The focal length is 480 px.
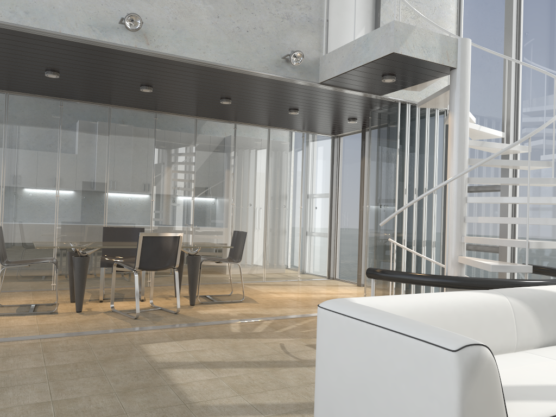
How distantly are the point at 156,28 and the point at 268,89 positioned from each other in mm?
1651

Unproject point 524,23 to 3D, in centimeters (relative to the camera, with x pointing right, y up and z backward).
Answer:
(297, 224, -581)

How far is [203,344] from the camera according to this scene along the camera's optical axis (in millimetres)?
4194

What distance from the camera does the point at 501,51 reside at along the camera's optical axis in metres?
6.07

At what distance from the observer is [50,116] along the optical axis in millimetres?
6711

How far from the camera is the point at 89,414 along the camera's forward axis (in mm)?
2677

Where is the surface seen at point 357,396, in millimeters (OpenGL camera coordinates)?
(352, -839, -2147)

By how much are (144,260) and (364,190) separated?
168 inches

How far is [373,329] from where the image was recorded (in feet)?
6.79

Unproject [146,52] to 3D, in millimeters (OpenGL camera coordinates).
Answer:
(-1271, 1514, -4669)

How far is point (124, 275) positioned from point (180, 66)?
11.5 ft

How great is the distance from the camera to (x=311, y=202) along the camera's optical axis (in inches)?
346

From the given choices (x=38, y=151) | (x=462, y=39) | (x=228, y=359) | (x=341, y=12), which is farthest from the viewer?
(x=38, y=151)

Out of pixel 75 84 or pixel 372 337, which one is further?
pixel 75 84

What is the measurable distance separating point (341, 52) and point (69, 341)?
12.8 feet

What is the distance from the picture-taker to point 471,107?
21.2ft

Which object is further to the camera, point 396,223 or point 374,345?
point 396,223

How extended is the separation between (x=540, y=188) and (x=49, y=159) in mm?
6332

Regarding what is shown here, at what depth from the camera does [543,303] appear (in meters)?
3.07

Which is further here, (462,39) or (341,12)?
(341,12)

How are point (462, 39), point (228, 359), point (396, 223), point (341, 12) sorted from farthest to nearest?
point (396, 223)
point (341, 12)
point (462, 39)
point (228, 359)

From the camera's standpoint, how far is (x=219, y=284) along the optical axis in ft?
25.7

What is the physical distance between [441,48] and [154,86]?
3353mm
